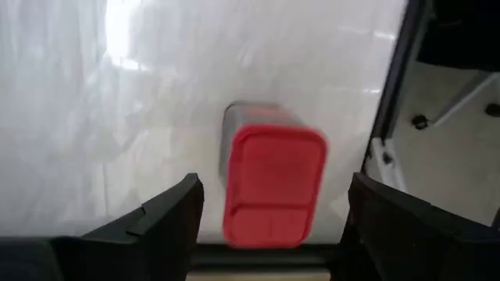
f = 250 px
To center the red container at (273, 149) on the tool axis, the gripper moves 0.000 metres to the left and 0.011 metres up.
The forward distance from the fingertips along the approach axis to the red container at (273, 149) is 0.017 metres.
